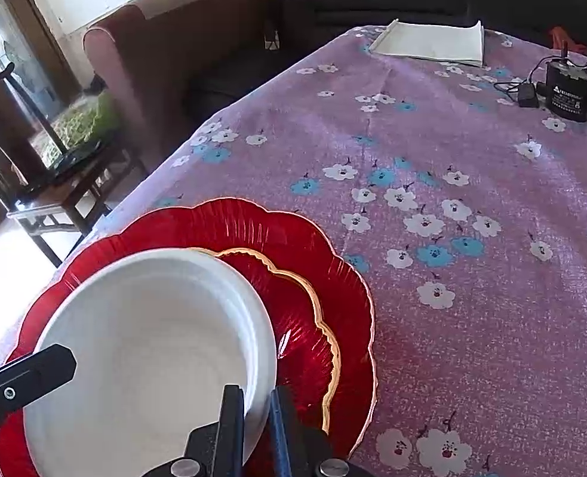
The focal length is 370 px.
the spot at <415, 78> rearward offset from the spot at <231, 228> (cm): 20.2
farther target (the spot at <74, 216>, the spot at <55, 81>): spot at <55, 81>
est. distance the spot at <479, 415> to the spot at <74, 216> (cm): 122.2
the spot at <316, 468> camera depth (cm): 7.3
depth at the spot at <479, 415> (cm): 14.2
